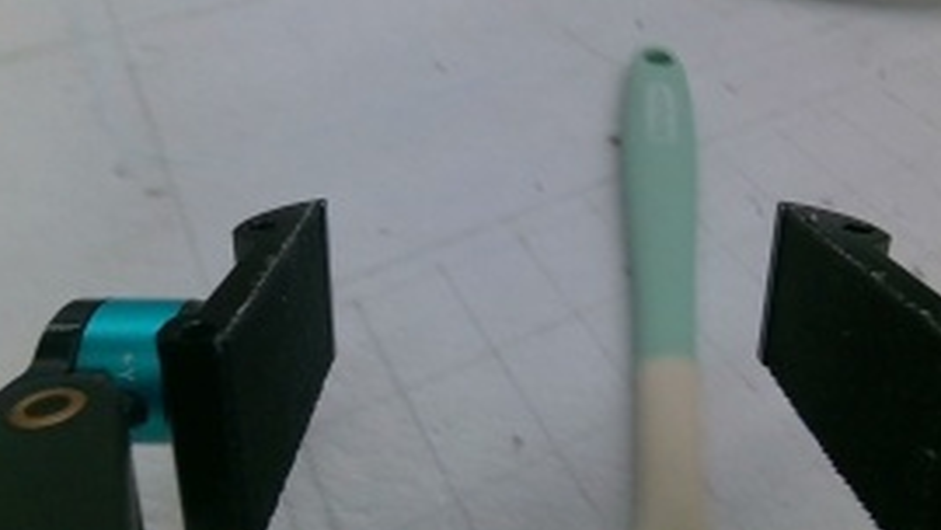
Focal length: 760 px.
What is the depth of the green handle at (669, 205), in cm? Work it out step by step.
Real size ≈ 1.6 cm
Endpoints: (625, 205), (695, 205)
Size in the image = 695 − 625 = 70 px
Depth = focal length × real size ÷ size in the image = 760 × 1.6 ÷ 70 = 17.4 cm
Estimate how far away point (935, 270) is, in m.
0.164
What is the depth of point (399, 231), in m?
0.172
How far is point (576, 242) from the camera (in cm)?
17.0
